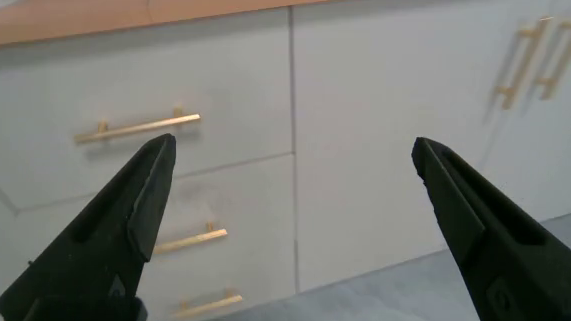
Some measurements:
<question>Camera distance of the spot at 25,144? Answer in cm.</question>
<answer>About 40.1 cm</answer>
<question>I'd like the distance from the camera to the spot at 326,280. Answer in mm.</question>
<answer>About 877 mm</answer>
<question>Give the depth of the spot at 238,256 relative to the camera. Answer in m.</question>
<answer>About 0.679 m</answer>
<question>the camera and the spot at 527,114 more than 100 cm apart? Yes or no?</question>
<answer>No</answer>
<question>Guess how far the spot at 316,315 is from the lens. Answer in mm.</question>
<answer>About 872 mm</answer>
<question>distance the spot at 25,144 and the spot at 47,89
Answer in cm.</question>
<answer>About 8.7 cm</answer>
